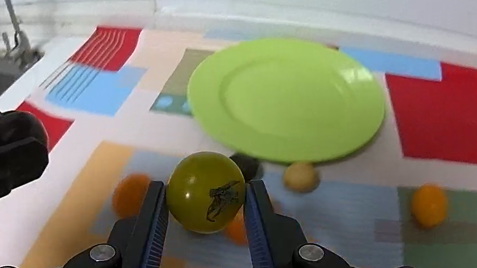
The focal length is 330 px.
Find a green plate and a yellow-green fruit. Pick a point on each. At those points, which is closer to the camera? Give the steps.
Green plate: pixel (282, 101), depth ≈ 36.0 cm
Yellow-green fruit: pixel (205, 193), depth ≈ 10.5 cm
Depths: 10.5 < 36.0
Closer to the camera: yellow-green fruit
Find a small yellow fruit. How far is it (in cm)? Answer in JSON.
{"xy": [429, 203], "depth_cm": 21.4}
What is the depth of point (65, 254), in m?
0.229
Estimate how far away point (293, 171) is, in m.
0.261
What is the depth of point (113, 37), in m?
0.497
